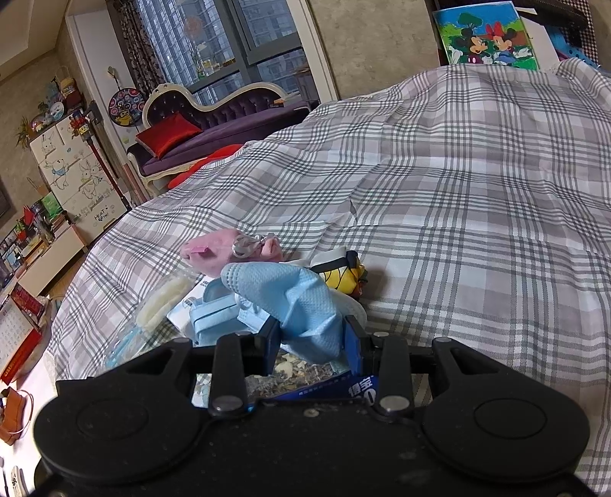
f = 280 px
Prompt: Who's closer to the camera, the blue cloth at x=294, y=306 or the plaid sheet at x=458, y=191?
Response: blue cloth

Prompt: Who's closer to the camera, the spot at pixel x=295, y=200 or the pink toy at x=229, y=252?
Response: pink toy at x=229, y=252

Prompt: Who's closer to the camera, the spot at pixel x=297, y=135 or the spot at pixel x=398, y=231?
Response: spot at pixel x=398, y=231

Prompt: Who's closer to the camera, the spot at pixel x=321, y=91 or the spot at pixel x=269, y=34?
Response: spot at pixel x=321, y=91

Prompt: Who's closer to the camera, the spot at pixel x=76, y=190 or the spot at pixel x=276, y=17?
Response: spot at pixel x=276, y=17

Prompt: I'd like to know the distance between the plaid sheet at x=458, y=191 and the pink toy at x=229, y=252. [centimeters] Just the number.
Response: 29.1

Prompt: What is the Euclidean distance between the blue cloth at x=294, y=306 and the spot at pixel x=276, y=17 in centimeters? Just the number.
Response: 217.1

